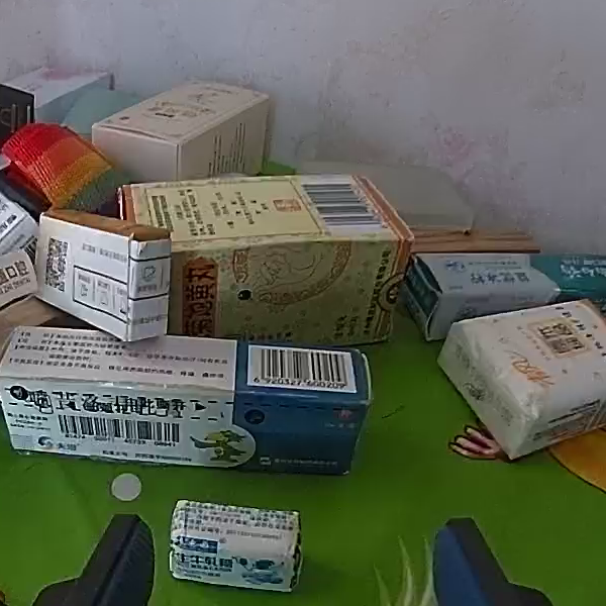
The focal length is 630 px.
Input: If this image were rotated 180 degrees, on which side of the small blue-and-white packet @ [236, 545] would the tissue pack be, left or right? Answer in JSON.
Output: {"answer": "left"}
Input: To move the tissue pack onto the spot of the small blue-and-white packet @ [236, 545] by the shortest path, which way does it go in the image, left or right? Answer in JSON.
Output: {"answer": "left"}
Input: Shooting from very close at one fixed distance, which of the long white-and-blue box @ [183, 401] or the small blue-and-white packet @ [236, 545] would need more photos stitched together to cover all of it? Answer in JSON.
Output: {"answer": "the long white-and-blue box"}
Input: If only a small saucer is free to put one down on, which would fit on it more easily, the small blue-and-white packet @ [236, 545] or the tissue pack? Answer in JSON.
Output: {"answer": "the small blue-and-white packet"}
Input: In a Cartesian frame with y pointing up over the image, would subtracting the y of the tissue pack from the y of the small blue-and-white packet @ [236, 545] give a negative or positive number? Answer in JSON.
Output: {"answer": "negative"}
